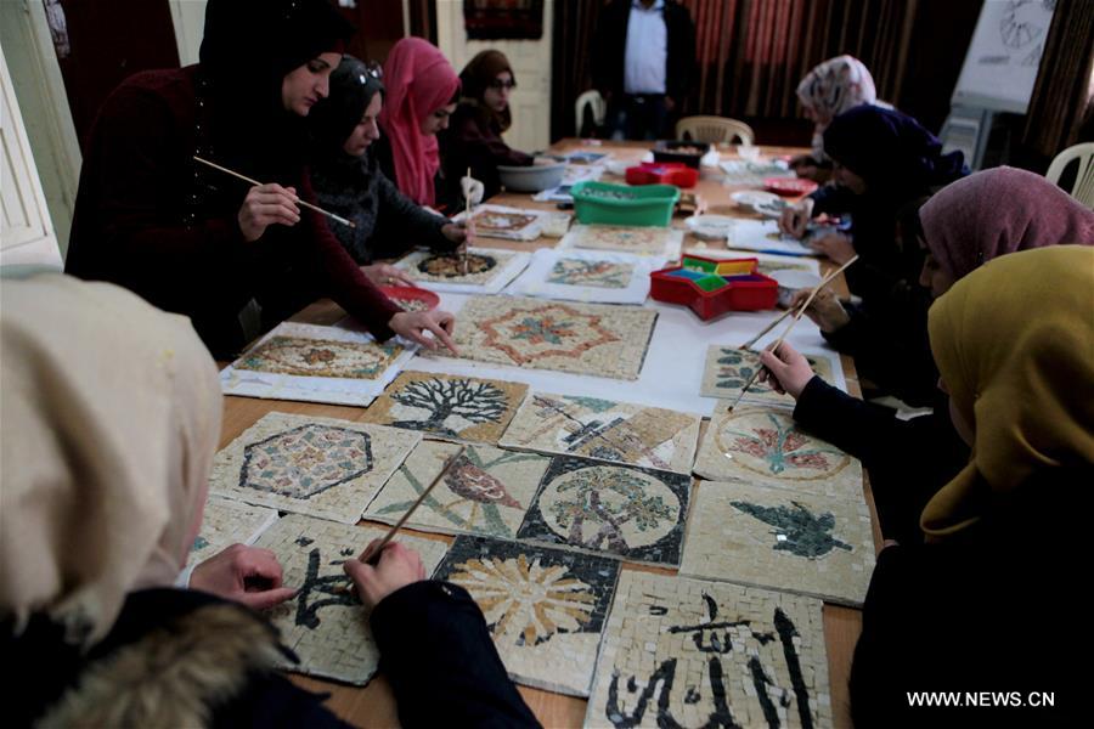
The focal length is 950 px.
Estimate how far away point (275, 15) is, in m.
1.665
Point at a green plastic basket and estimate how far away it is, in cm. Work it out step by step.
Position in the image: (625, 203)
Edge pixels: (574, 202), (675, 205)
Size in the image = sqrt((675 - 574)^2 + (205 - 202)^2) = 101 px
True size ≈ 26.0 cm
Depth = focal length * true size / size in the image = 950 * 26.0 / 101 = 244.6 cm
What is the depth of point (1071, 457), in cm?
106.2
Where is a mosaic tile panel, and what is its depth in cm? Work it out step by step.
Position in the image: (557, 335)
Edge pixels: (457, 328), (647, 343)
Size in the image = sqrt((647 - 457)^2 + (343 - 328)^2) = 191 px
True size ≈ 35.7 cm
Depth = focal length * true size / size in the image = 950 * 35.7 / 191 = 177.6 cm
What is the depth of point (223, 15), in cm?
167.8
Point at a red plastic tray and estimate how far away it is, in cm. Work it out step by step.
Position in the image: (715, 286)
Edge pixels: (650, 282), (778, 288)
Size in the image = sqrt((778 - 650)^2 + (288 - 282)^2) = 128 px
True size ≈ 25.6 cm
Depth = focal length * true size / size in the image = 950 * 25.6 / 128 = 190.0 cm
